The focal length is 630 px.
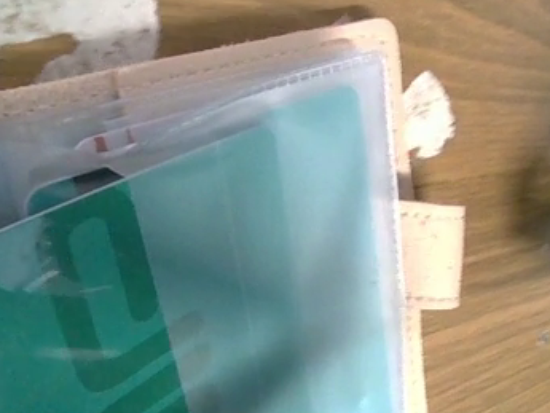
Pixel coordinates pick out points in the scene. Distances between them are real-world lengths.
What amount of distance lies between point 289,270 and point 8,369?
46 mm

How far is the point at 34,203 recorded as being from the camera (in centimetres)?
7.2

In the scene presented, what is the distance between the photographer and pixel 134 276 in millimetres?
78

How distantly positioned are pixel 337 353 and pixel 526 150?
0.274 feet

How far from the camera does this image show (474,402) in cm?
16.5

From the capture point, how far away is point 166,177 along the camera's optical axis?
3.14 inches

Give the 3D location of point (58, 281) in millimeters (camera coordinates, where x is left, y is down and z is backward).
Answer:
(24, 8, -70)

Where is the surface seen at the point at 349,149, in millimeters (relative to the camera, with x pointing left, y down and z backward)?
(-13, -10, -107)

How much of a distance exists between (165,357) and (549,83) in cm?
12.8

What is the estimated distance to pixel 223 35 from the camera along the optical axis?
10.5 centimetres

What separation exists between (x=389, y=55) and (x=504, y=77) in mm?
43

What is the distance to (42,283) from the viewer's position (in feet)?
0.226

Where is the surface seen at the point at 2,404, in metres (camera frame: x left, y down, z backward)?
(0.029, 0.021, -0.067)

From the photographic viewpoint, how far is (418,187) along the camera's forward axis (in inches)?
5.47

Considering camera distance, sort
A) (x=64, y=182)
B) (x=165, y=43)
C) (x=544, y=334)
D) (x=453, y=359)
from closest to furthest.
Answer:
(x=64, y=182), (x=165, y=43), (x=453, y=359), (x=544, y=334)

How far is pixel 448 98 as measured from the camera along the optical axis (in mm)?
140

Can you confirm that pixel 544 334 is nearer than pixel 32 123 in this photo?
No

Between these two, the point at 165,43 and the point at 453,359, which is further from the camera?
the point at 453,359

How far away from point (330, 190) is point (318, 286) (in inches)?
0.65

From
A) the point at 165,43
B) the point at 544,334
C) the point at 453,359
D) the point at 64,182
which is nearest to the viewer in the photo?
the point at 64,182

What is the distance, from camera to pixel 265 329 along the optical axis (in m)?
0.098

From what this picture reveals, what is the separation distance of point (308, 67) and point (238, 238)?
0.102ft

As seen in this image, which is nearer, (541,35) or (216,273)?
(216,273)
